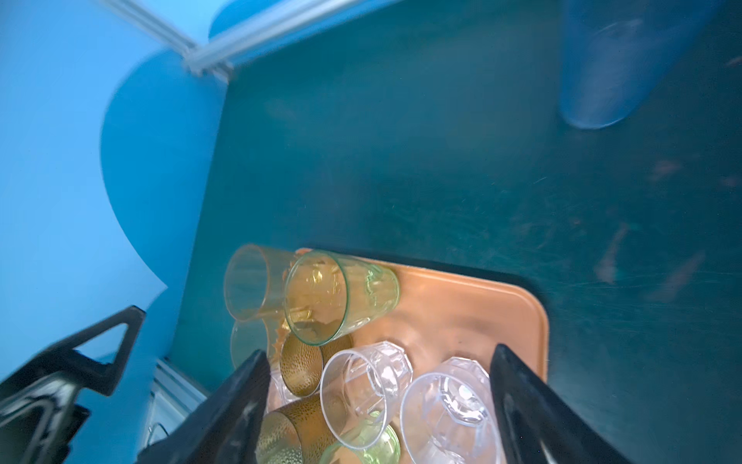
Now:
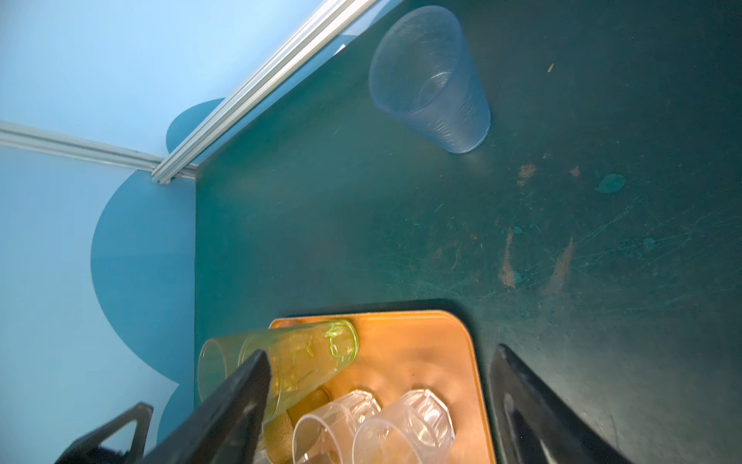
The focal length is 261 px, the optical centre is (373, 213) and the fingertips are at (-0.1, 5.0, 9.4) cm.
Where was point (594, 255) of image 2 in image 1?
[727, 274]
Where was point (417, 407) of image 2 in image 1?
[460, 375]
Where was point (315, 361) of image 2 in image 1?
[347, 303]
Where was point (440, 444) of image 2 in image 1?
[480, 418]
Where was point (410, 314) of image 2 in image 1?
[475, 282]
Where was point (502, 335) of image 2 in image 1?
[581, 328]
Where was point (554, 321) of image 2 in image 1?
[651, 329]
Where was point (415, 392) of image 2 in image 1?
[461, 359]
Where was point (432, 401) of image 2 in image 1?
[480, 373]
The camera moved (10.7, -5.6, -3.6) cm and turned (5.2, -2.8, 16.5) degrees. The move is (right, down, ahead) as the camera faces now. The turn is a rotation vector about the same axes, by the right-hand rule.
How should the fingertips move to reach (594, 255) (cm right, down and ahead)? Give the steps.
Same point in image 1: (727, 274)
Lens distortion: small
Corrected for the turn = (727, 274) rotated by (-5.2, 2.8, -16.5) degrees = (775, 190)
Shift in x = 775 − 594 = 181 px
Pixels from centre = 775 − 373 = 402 px
Depth = (focal length × move right − pixels from centre × move ahead) ÷ shift = (261 × 10.7 − 402 × (-3.6)) ÷ 181 = (2792.7 − (-1447.2)) ÷ 181 = 4239.9 ÷ 181 = 23.4 cm
Right of the camera ≈ 19.8 cm
Down from the camera ≈ 3.6 cm
Offset = (right, down, depth) − fingertips = (19.8, 3.6, 23.4) − (-0.1, 5.0, 9.4) = (19.9, -1.4, 14.0) cm
Is that point where the fingertips would close? no
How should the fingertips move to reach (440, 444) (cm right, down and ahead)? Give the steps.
Same point in image 1: (480, 418)
Lens distortion: small
Corrected for the turn = (480, 418) rotated by (-5.2, 2.8, -16.5) degrees = (568, 419)
Shift in x = 568 − 440 = 128 px
Pixels from centre = 568 − 373 = 195 px
Depth = (focal length × move right − pixels from centre × move ahead) ÷ shift = (261 × 10.7 − 195 × (-3.6)) ÷ 128 = (2792.7 − (-702)) ÷ 128 = 3494.7 ÷ 128 = 27.3 cm
Right of the camera ≈ 7.0 cm
Down from the camera ≈ 22.7 cm
Offset = (right, down, depth) − fingertips = (7.0, 22.7, 27.3) − (-0.1, 5.0, 9.4) = (7.1, 17.7, 17.9) cm
Is that point where the fingertips would close? no
